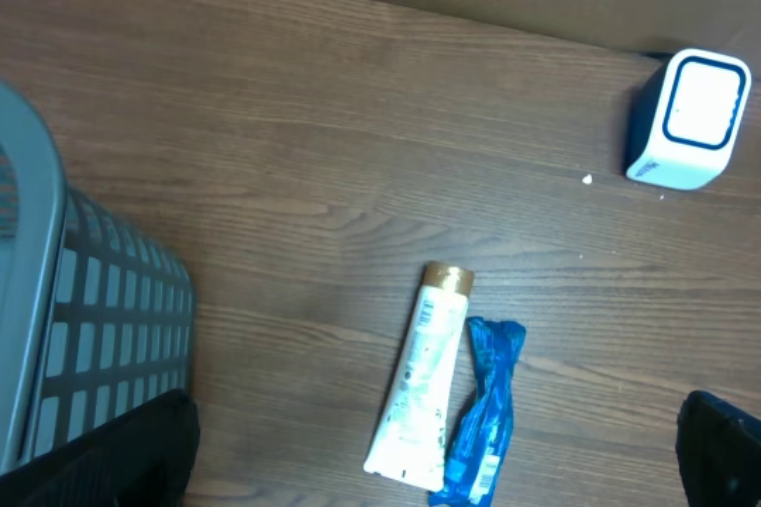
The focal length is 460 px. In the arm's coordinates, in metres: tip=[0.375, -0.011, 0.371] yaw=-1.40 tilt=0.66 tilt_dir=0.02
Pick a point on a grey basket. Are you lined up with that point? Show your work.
Grey basket: pixel (85, 289)
Where the gripper would land if it went straight down: (386, 358)
Gap right in the picture ≈ -0.166 m
Gap up in the picture ≈ 0.042 m
Picture right, in the arm's axes = (cos(yaw), sin(yaw)) = (cos(-1.40), sin(-1.40)) = (0.170, -0.985)
Picture up, in the arm's axes = (-sin(yaw), cos(yaw)) = (0.985, 0.170)
Move = gap right · picture right + gap up · picture up = -0.166 · (0.170, -0.985) + 0.042 · (0.985, 0.170) = (0.013, 0.171) m
New position = tip + move = (0.375, -0.011) + (0.013, 0.171) = (0.388, 0.160) m
Distance to move = √(0.013² + 0.171²) = 0.171 m
Lined up (within 0.02 m)? 0.171 ≥ 0.02, so no
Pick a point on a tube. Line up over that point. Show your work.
Tube: pixel (405, 458)
Where the gripper would land if it went straight down: (386, 358)
Gap right in the picture ≈ 0.020 m
Gap up in the picture ≈ -0.092 m
Picture right, in the arm's axes = (cos(yaw), sin(yaw)) = (cos(-1.40), sin(-1.40)) = (0.170, -0.985)
Picture up, in the arm's axes = (-sin(yaw), cos(yaw)) = (0.985, 0.170)
Move = gap right · picture right + gap up · picture up = 0.020 · (0.170, -0.985) + (-0.092) · (0.985, 0.170) = (-0.087, -0.035) m
New position = tip + move = (0.375, -0.011) + (-0.087, -0.035) = (0.288, -0.046) m
Distance to move = √((-0.087)² + (-0.035)²) = 0.094 m
Lined up to begin with (within 0.02 m)? 0.094 ≥ 0.02, so no
